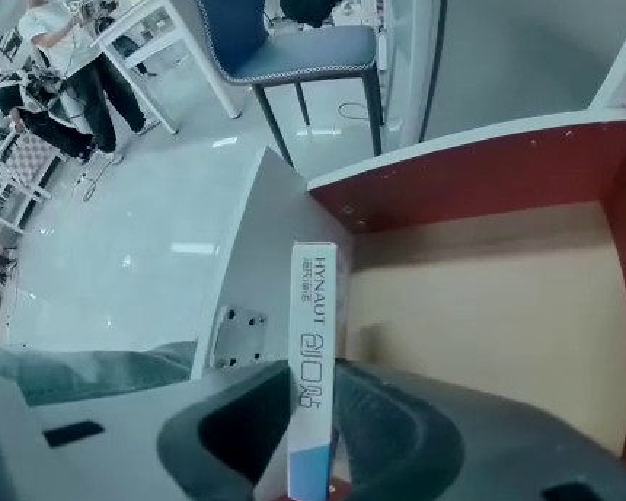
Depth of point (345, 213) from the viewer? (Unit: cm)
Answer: 21.4 centimetres
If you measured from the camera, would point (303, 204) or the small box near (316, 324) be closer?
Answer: The small box near (316, 324)
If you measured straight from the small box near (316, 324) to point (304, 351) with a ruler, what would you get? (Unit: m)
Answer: 0.014 metres
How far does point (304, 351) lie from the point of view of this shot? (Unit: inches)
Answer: 3.8 inches
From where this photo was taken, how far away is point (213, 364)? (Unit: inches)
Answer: 4.6 inches
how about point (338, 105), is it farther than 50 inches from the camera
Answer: No
